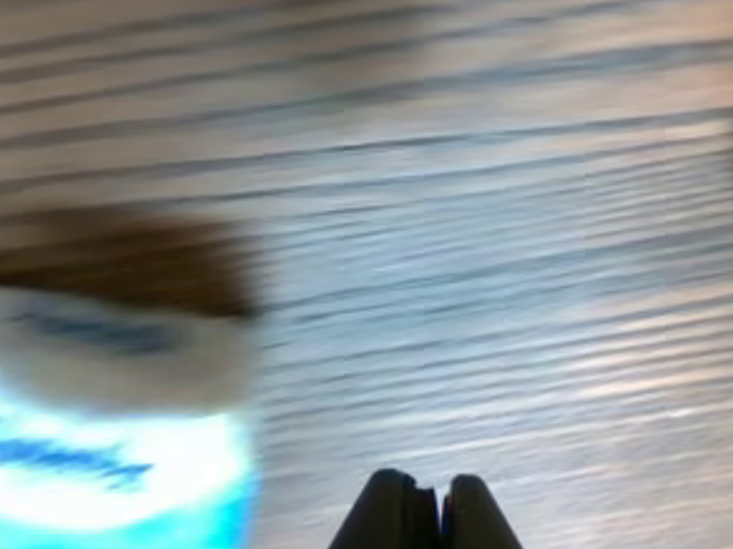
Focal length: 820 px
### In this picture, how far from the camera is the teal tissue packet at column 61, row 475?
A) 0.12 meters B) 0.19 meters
A

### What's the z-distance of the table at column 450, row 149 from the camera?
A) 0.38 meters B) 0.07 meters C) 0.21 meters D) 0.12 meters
D

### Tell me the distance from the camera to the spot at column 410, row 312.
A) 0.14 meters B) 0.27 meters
A

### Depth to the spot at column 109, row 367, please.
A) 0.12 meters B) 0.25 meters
A

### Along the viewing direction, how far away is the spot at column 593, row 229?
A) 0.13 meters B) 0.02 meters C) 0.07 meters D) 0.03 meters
A

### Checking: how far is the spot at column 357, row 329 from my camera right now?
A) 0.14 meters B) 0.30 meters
A

